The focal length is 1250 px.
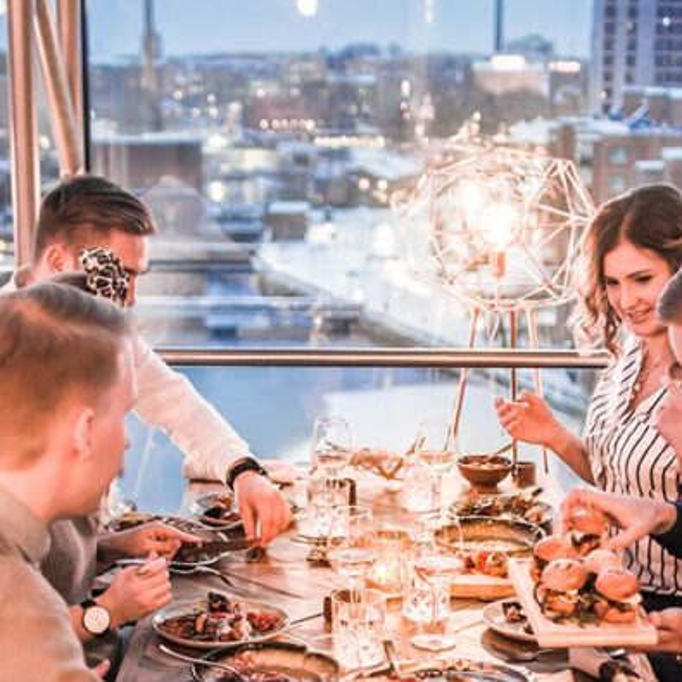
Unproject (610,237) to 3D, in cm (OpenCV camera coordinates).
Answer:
(60, -23, 279)

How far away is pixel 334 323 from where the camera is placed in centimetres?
468

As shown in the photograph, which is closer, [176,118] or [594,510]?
[594,510]

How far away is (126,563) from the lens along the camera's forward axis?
238cm

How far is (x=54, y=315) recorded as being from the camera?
1.38 m

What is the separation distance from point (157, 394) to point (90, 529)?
67 centimetres

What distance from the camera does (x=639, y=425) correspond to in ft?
8.92

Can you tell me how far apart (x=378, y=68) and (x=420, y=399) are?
1167 millimetres

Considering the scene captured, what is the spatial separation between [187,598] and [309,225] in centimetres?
255

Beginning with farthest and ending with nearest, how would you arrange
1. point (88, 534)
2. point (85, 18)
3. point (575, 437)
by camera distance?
point (85, 18), point (575, 437), point (88, 534)

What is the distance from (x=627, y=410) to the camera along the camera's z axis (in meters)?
2.81

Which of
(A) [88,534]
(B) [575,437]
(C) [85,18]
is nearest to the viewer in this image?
(A) [88,534]

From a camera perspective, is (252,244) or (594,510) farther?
(252,244)

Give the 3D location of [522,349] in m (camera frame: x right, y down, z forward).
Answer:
(0.45, 0.02, 3.09)

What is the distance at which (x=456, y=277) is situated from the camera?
163 inches

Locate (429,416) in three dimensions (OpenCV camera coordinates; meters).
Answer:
(0.18, 0.16, 2.59)

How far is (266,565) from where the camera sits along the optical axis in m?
2.33

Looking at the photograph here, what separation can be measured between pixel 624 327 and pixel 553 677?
1252mm

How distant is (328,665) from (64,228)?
3.66 ft

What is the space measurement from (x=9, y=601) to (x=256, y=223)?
337 centimetres

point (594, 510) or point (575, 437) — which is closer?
point (594, 510)

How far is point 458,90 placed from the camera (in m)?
4.36

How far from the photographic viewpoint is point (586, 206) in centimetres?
412
